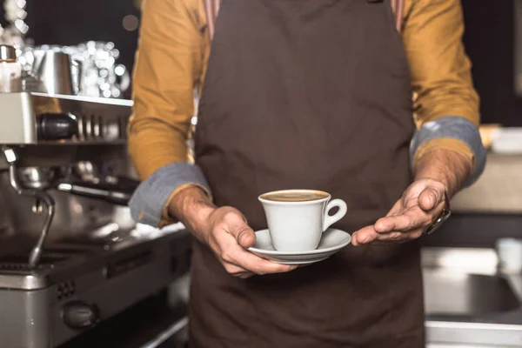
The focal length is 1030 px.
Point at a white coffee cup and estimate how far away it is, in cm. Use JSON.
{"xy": [299, 217], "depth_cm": 145.7}
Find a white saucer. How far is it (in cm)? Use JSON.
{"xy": [301, 257], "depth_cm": 141.8}
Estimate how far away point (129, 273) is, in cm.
190.1
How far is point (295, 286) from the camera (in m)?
1.738
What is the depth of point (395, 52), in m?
1.751
